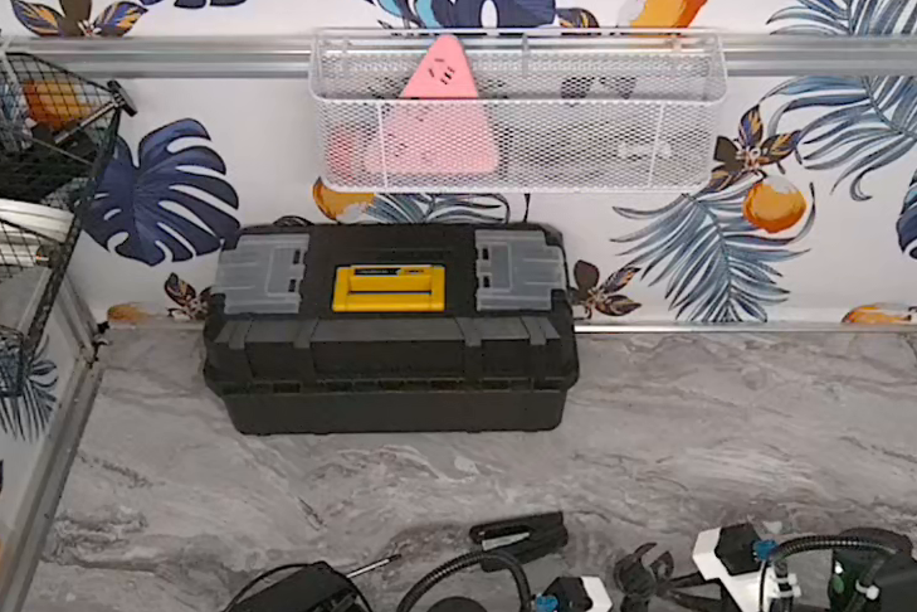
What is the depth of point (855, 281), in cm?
122.8
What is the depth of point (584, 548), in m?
1.033
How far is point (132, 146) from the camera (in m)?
1.059
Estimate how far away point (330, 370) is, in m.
1.027
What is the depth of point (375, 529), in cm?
104.4
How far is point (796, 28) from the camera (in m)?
0.935
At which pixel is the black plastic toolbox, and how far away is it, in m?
(313, 328), 0.993 m
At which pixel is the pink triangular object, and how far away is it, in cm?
(437, 119), 93.8 cm
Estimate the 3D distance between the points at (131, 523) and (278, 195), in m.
0.414
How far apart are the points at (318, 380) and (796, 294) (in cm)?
64.5
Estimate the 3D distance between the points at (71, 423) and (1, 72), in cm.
43.0
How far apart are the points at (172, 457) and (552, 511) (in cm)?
45.5
